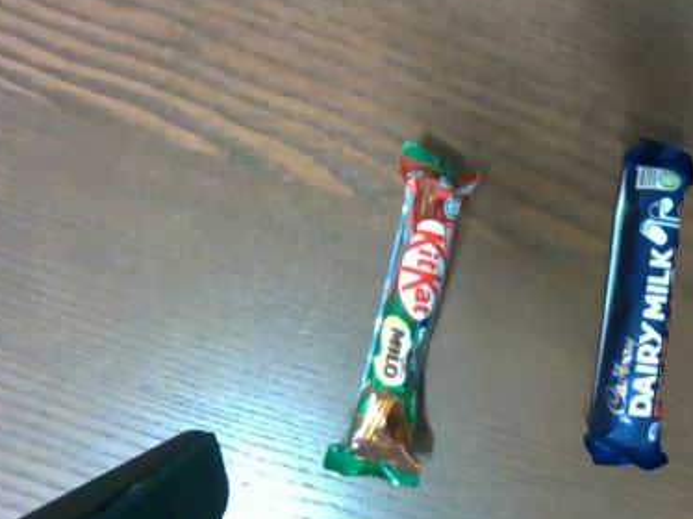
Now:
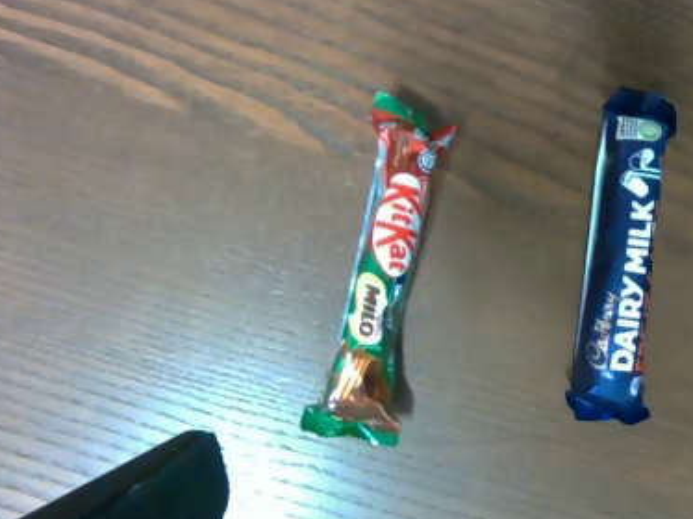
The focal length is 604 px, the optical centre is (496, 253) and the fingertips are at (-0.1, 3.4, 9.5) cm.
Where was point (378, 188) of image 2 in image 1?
[405, 233]
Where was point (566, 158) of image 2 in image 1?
[586, 205]
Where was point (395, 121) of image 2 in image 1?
[422, 169]
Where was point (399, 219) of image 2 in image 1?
[424, 264]
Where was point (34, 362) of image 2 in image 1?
[69, 396]
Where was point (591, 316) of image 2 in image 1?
[609, 361]
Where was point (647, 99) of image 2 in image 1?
[666, 149]
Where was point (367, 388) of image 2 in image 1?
[390, 429]
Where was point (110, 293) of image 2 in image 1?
[145, 331]
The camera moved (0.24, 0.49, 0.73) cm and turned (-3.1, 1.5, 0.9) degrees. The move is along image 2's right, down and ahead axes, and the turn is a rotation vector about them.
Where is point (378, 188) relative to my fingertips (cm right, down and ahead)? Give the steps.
Same point in image 1: (405, 233)
Lens distortion: small
With the camera's turn undone = (405, 233) rotated by (3.1, -1.5, -0.9) degrees = (388, 202)
Disparity in y = 202 - 188 = 14 px
Pixels from centre = 202 - 253 = -51 px
Depth = (focal length × move down - pixels from centre × move ahead) / disparity = (604 × 0.49 - (-51) × 0.73) / 14 = (295.96 - (-37.23)) / 14 = 333.19 / 14 = 23.8 cm
Right of the camera = (x - centre x) × depth / focal length = (378 - 496) × 23.8 / 604 = -4.6 cm
Down from the camera = (y - centre y) × depth / focal length = (188 - 253) × 23.8 / 604 = -2.6 cm
Offset = (right, down, depth) - fingertips = (-4.6, -2.6, 23.8) - (-0.1, 3.4, 9.5) = (-4.5, -6.0, 14.3) cm
If I closed now, would that point be between the fingertips? no
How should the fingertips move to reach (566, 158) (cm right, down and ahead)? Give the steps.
Same point in image 1: (586, 205)
Lens distortion: small
With the camera's turn undone = (586, 205) rotated by (3.1, -1.5, -0.9) degrees = (569, 171)
Disparity in y = 171 - 158 = 13 px
Pixels from centre = 171 - 253 = -82 px
Depth = (focal length × move down - pixels from centre × move ahead) / disparity = (604 × 0.49 - (-82) × 0.73) / 13 = (295.96 - (-59.86)) / 13 = 355.82 / 13 = 27.4 cm
Right of the camera = (x - centre x) × depth / focal length = (566 - 496) × 27.4 / 604 = 3.2 cm
Down from the camera = (y - centre y) × depth / focal length = (158 - 253) × 27.4 / 604 = -4.3 cm
Offset = (right, down, depth) - fingertips = (3.2, -4.3, 27.4) - (-0.1, 3.4, 9.5) = (3.3, -7.7, 17.9) cm
If I closed now, would that point be between the fingertips? no
